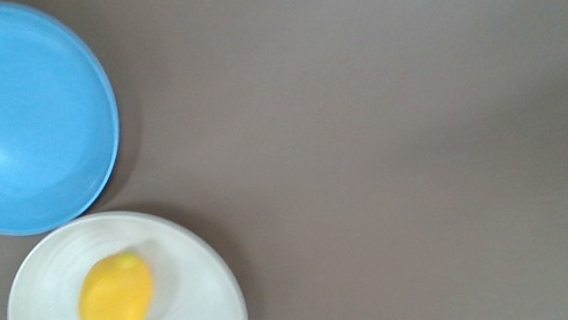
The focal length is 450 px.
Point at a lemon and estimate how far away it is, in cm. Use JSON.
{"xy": [116, 299], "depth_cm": 37.4}
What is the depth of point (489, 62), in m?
0.382
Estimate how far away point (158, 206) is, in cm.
41.7
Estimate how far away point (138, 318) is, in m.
0.388
